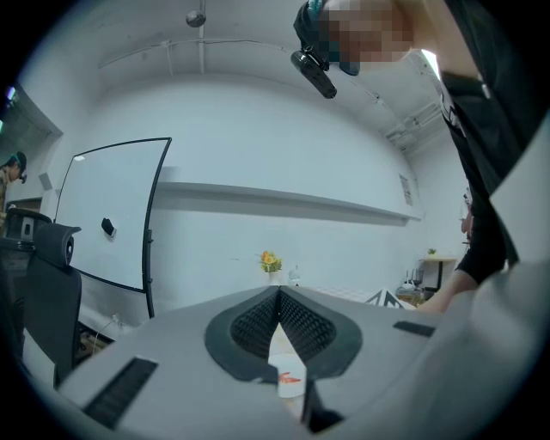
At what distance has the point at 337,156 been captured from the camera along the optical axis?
116.3 cm

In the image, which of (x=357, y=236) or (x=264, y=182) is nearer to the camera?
(x=264, y=182)

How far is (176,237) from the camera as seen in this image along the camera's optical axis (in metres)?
0.802

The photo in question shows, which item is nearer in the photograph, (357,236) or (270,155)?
(270,155)

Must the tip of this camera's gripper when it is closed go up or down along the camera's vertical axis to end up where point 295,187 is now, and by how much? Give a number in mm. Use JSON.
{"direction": "up", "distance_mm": 309}

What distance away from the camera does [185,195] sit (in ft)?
2.811

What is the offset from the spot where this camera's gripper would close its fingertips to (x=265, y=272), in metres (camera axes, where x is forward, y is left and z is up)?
(0.836, 0.089, -0.339)

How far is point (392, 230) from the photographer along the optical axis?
4.924 ft

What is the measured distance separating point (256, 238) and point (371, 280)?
144.9 centimetres

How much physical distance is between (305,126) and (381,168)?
1.208 m

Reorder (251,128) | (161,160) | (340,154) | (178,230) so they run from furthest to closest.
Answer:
(340,154) → (251,128) → (178,230) → (161,160)

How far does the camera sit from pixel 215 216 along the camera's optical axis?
90.4 centimetres

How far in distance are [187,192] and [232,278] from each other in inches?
28.71

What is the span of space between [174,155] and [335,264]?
1.619 meters

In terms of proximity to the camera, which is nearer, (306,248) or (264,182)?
(264,182)

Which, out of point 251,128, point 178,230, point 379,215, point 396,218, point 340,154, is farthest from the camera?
point 396,218

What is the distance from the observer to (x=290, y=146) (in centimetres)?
101.4

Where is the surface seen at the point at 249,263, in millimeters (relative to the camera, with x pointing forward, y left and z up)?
(926, 193, -312)

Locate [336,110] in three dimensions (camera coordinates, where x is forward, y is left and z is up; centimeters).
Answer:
(135.9, -83.3, 152.8)

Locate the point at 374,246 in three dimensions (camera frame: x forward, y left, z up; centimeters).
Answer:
(133.3, -119.0, -30.0)

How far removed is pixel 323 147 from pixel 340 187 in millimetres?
437

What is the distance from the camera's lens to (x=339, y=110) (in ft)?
4.536

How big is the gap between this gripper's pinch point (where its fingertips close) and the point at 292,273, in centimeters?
75.0

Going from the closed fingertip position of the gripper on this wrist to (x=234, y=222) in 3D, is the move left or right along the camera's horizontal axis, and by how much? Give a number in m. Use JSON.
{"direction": "left", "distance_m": 0.317}

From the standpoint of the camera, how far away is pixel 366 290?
1225 millimetres

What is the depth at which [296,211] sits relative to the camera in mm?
1091

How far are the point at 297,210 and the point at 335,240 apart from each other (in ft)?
1.558
